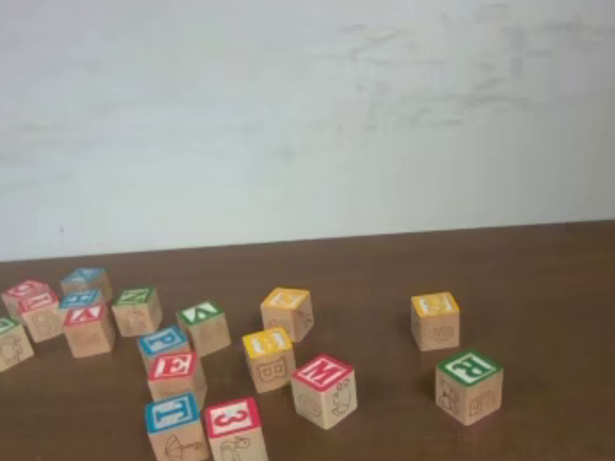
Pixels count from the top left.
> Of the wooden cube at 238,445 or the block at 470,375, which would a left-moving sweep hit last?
the wooden cube
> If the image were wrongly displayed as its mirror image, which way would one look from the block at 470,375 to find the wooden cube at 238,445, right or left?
right
